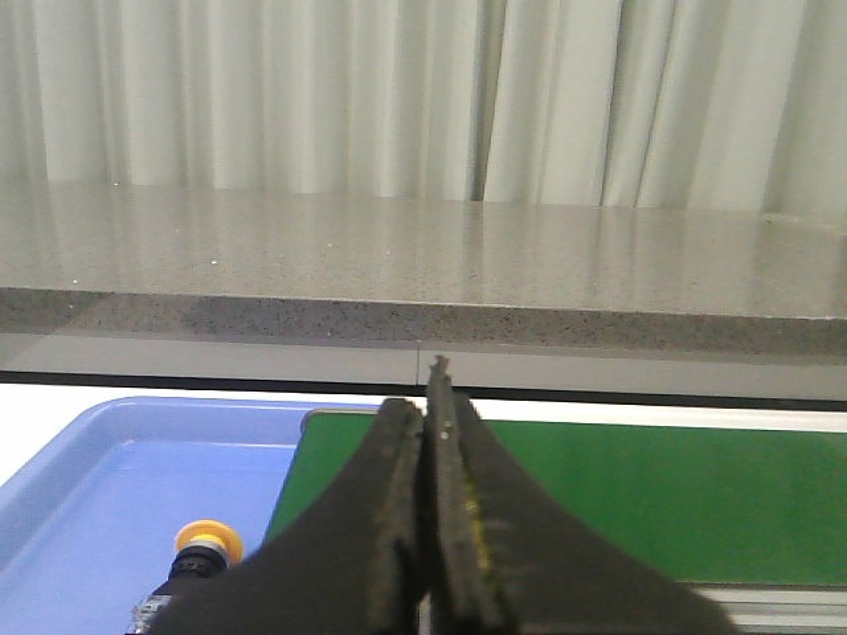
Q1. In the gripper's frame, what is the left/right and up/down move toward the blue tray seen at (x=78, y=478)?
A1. left: 24.0cm and down: 21.6cm

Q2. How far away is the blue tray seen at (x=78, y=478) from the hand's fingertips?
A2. approx. 43.9cm

